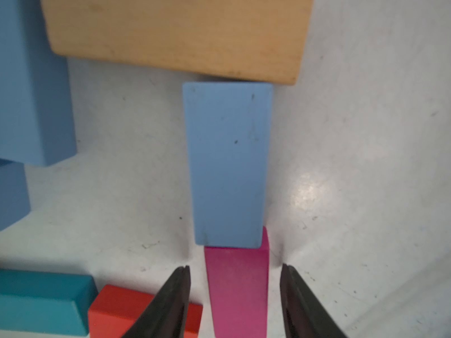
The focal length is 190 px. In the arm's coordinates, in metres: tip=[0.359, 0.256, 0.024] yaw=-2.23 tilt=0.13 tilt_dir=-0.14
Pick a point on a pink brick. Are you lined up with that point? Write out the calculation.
Pink brick: pixel (237, 293)
Going straight down, the gripper lands at: (238, 277)
Gap right in the picture ≈ 0.000 m
Gap up in the picture ≈ 0.001 m
Picture right, in the arm's axes = (cos(yaw), sin(yaw)) = (cos(-2.23), sin(-2.23)) = (-0.612, -0.790)
Picture up, in the arm's axes = (-sin(yaw), cos(yaw)) = (0.790, -0.612)
Move = gap right × picture right + gap up × picture up = 0.000 × (-0.612, -0.790) + 0.001 × (0.790, -0.612) = (0.001, -0.001) m
Target = tip + move = (0.359, 0.256) + (0.001, -0.001) = (0.360, 0.255) m
Distance to move = √(0.001² + (-0.001)²) = 0.001 m
Lined up (within 0.02 m)? 0.001 < 0.02, so yes
